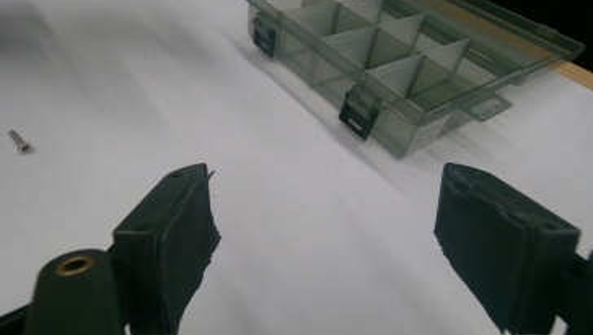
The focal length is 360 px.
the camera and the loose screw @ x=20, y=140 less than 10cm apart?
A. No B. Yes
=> A
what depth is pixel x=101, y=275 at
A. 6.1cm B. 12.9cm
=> A
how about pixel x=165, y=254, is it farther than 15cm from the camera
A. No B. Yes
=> A
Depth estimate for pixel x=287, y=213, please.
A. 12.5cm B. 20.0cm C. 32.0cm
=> B
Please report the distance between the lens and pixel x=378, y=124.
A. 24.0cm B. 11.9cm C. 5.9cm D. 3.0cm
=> A
